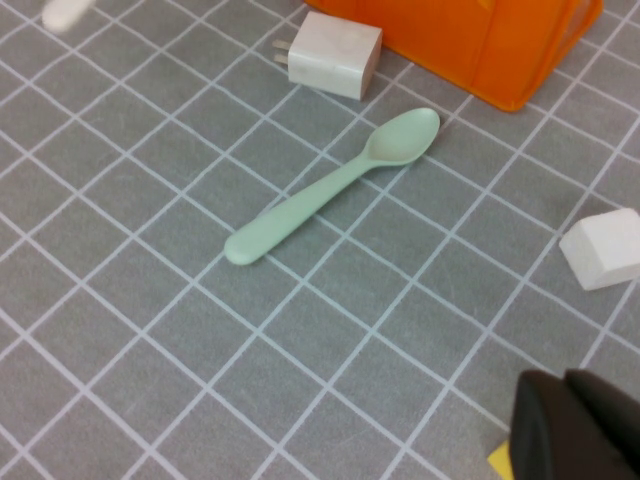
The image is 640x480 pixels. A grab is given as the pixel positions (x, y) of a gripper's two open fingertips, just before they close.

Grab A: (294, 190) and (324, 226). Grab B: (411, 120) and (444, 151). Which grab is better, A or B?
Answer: A

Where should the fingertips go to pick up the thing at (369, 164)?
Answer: [[316, 169], [357, 205]]

